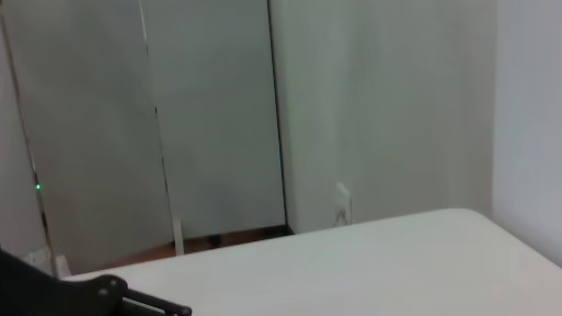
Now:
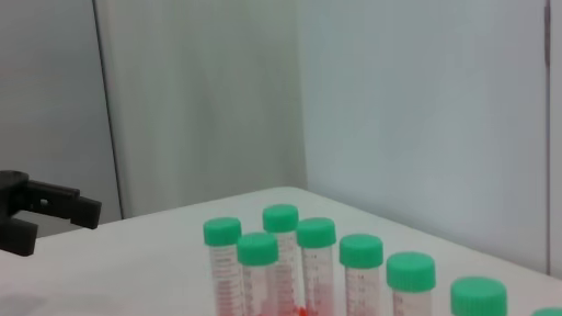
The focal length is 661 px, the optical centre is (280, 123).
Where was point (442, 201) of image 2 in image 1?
out of view
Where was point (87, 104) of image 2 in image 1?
[251, 42]
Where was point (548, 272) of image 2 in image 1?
out of view
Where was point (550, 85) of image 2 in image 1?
out of view
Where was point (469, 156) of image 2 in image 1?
out of view
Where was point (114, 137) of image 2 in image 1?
[277, 78]
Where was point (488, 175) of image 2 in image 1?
out of view
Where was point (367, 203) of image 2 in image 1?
out of view
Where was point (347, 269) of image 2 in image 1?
out of view
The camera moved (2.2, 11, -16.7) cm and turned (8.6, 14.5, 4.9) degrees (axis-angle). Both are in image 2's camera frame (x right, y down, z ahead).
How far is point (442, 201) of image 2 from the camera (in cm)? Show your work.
Same point in image 1: out of view, so can't triangulate
Depth: about 67.2 cm
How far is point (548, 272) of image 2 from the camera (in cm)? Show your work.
Same point in image 1: out of view, so can't triangulate
Depth: about 57.0 cm
